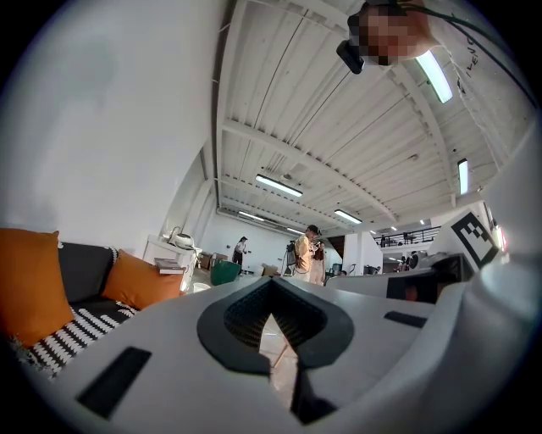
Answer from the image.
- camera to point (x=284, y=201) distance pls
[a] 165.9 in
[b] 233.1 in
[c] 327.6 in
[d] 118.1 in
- [a]
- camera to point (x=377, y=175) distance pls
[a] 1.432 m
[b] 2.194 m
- [b]
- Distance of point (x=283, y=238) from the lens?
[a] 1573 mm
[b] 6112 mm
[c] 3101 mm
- [b]
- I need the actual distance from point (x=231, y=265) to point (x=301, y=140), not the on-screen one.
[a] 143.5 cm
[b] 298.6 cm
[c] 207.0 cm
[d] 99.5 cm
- [b]
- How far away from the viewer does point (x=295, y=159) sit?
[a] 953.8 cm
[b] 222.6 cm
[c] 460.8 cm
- [b]
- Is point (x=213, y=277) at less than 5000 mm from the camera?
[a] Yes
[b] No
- [a]
